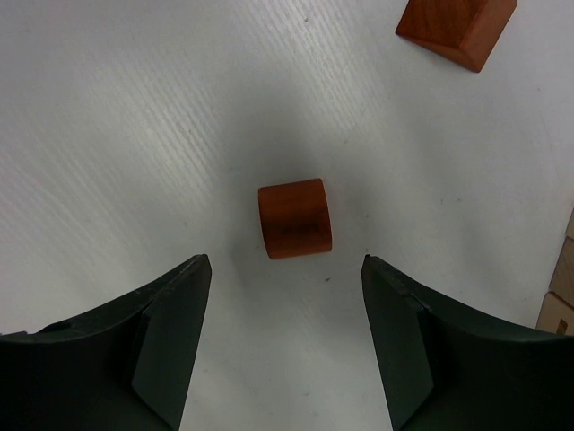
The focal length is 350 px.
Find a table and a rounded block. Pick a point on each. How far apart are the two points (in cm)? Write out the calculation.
Table: at (134, 108), depth ≈ 15.1 cm
Rounded block: at (295, 218), depth ≈ 15.3 cm
Gap in the image plane ≈ 8.4 cm
Depth gap = 15.3 - 15.1 = 0.2 cm
Total distance = √(gap in the image plane² + depth gap²) = √(8.4² + 0.2²) = 8.4 cm
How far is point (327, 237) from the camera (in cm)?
15.6
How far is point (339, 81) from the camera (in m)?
0.15
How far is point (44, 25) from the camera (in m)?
0.14
